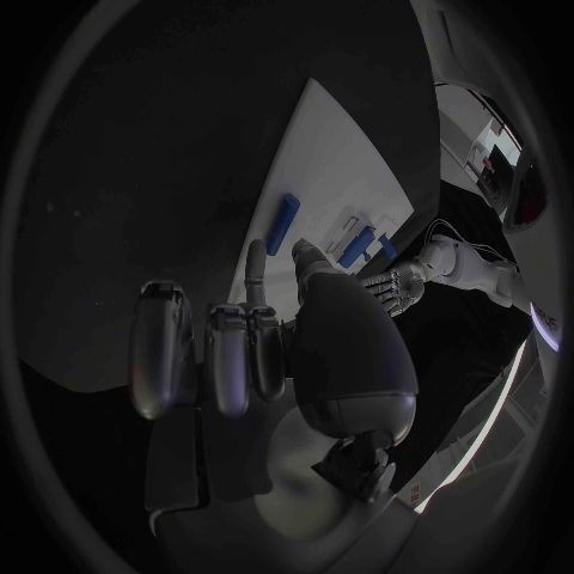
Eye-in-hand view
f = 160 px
Depth-wise, of the spot at 256,233 and the spot at 303,145, the nearer is the spot at 303,145.
Judging by eye, the spot at 284,231 is 5.2 inches from the camera.
From where the picture was taken, the spot at 401,129 is about 4.5 inches away.
Between the spot at 270,166 and the spot at 182,274, the one more in the foreground is the spot at 270,166.
Along the camera's viewing axis, the spot at 389,132 is 4.5 inches out.
